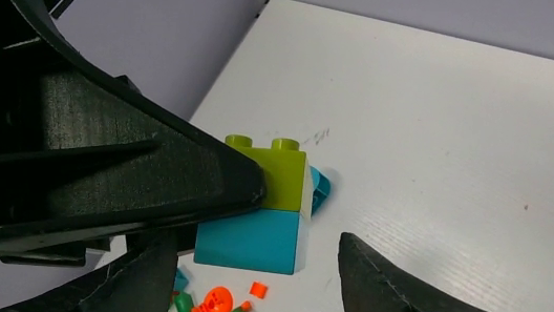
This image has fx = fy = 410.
**Question:** The lime green lego located at 284,164 closer than 70 mm to the fingertips? (Y/N)
**Answer:** Y

**Question:** Please estimate the fingertips' distance from the teal-blue lego located at 263,240. (Unit: millimeters) Digits only.
**Answer:** 24

